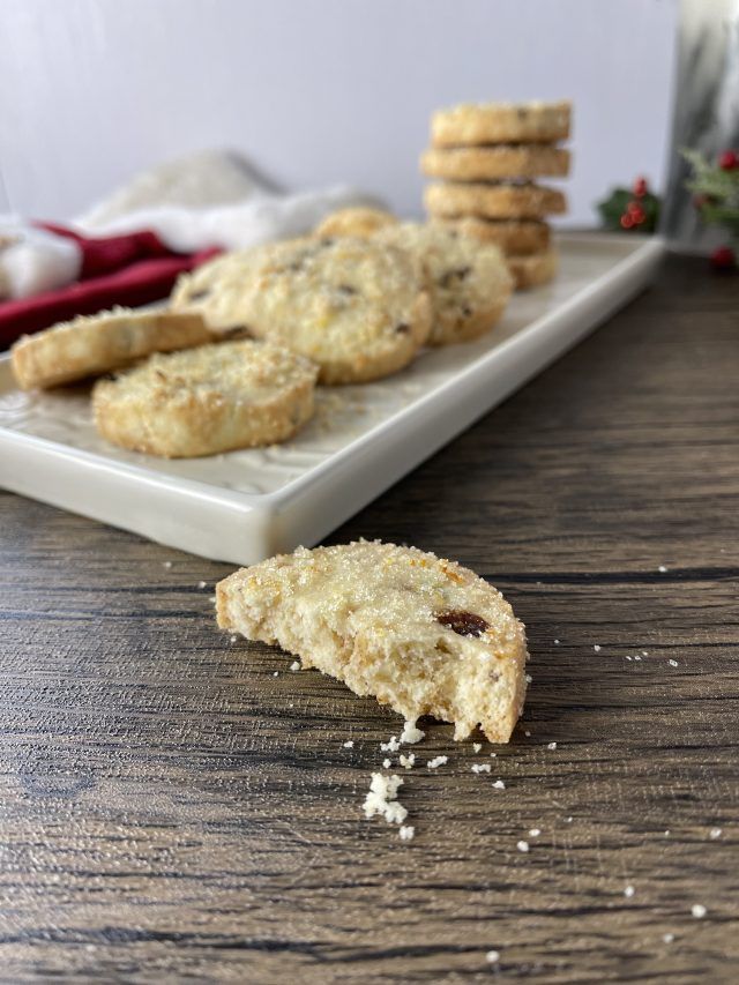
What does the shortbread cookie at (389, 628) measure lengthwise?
around 5.6 cm

